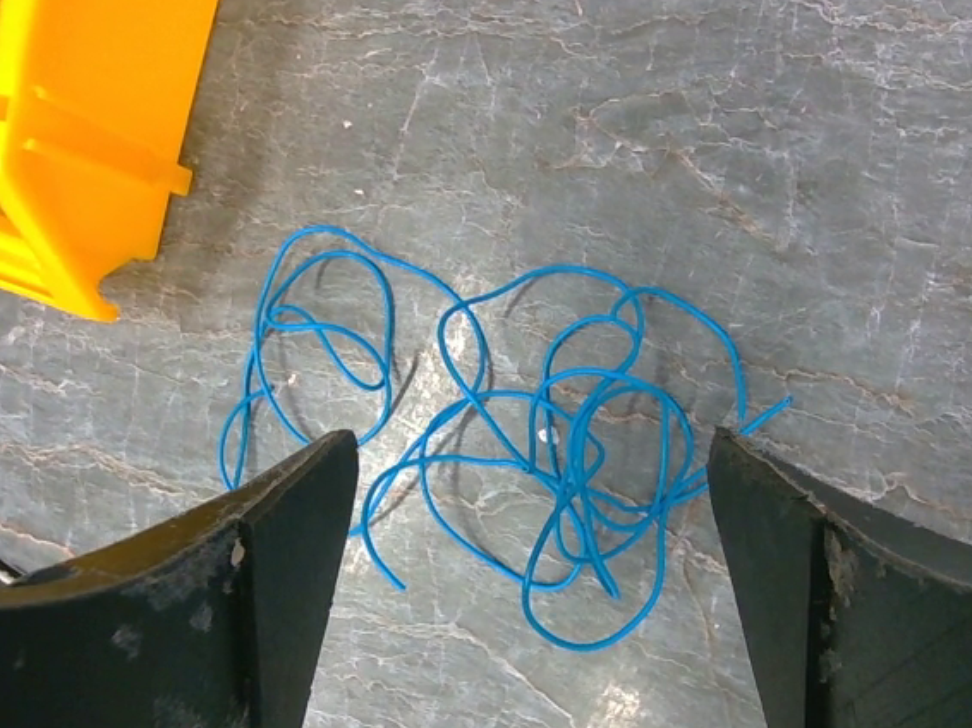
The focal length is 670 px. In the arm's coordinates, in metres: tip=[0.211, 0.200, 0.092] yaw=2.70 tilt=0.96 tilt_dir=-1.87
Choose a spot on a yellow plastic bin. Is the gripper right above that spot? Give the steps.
Yellow plastic bin: pixel (102, 35)
Going straight down, the gripper lands at: (577, 435)
Gap right in the picture ≈ -0.140 m
Gap up in the picture ≈ 0.124 m
Picture right, in the arm's axes = (cos(yaw), sin(yaw)) = (cos(2.70), sin(2.70)) = (-0.904, 0.427)
Picture up, in the arm's axes = (-sin(yaw), cos(yaw)) = (-0.427, -0.904)
Move = gap right × picture right + gap up × picture up = -0.140 × (-0.904, 0.427) + 0.124 × (-0.427, -0.904) = (0.074, -0.172) m
Goal = tip + move = (0.211, 0.200) + (0.074, -0.172) = (0.285, 0.028) m
Distance to move = √(0.074² + (-0.172)²) = 0.187 m
Lined up (within 0.02 m)? 0.187 ≥ 0.02, so no
